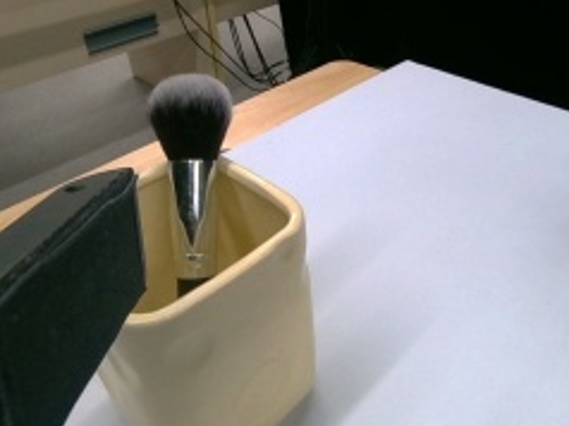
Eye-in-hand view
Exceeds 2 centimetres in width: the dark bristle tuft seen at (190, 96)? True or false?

True

